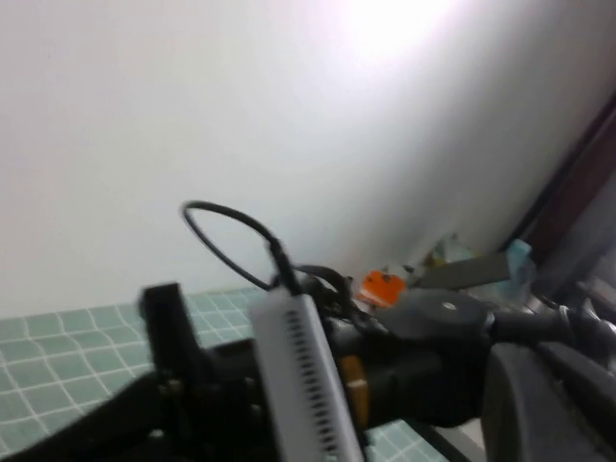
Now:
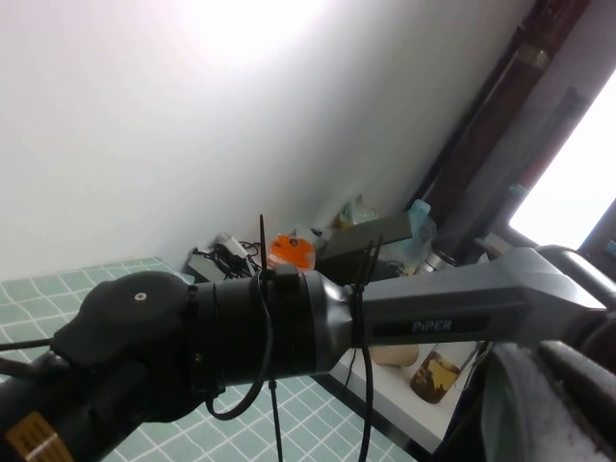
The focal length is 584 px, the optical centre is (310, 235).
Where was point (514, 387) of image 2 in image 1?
on the gripper
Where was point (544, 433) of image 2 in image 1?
on the gripper
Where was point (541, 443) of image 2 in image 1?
on the gripper
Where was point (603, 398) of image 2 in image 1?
on the gripper
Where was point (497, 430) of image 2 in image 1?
on the gripper
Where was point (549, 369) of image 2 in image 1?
on the gripper
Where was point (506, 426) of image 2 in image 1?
on the gripper
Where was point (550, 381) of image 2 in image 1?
on the gripper
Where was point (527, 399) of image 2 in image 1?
on the gripper
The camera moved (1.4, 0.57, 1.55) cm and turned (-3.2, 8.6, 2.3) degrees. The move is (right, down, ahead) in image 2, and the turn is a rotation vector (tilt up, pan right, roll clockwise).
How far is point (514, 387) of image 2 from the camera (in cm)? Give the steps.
In image 1: it moves with the camera, so can't triangulate
Estimated depth: about 9.5 cm
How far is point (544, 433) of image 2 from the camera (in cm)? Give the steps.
In image 1: it moves with the camera, so can't triangulate
Estimated depth: about 8.1 cm
